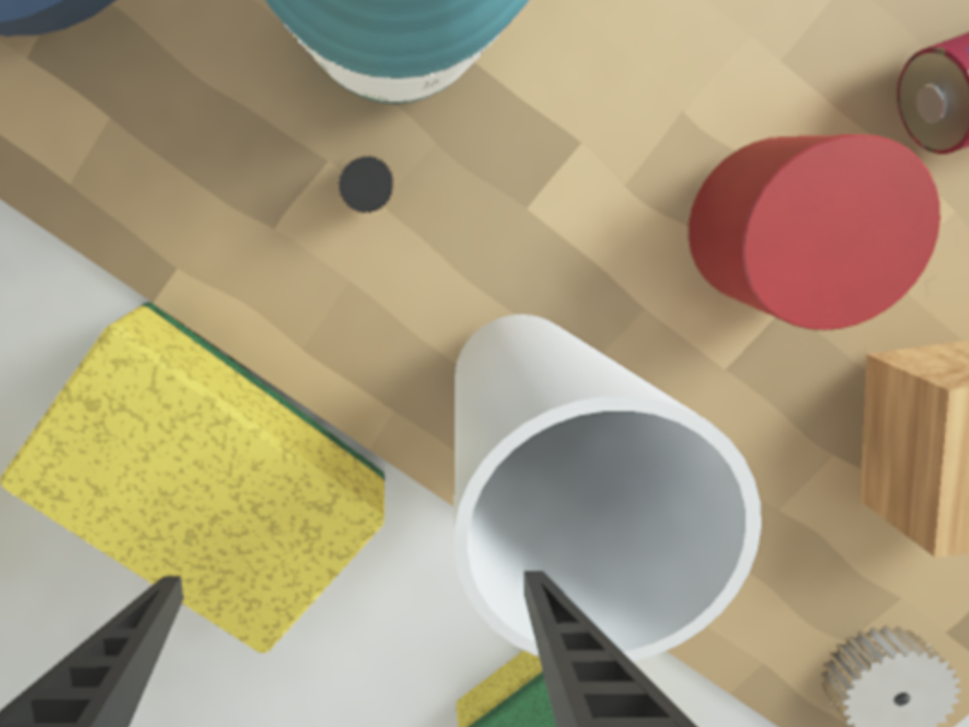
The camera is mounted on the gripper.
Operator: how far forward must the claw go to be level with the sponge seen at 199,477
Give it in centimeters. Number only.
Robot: 9.8
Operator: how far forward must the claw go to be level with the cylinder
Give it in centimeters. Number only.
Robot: 9.4
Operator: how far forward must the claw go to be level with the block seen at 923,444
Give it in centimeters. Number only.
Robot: 10.5
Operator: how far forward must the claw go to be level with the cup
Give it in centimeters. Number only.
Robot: 8.2
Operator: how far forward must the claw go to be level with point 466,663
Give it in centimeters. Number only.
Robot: 14.0
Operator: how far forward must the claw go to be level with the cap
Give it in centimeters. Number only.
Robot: 11.1
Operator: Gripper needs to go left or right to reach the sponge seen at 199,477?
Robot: left
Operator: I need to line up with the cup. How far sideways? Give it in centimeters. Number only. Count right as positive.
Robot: 6.7
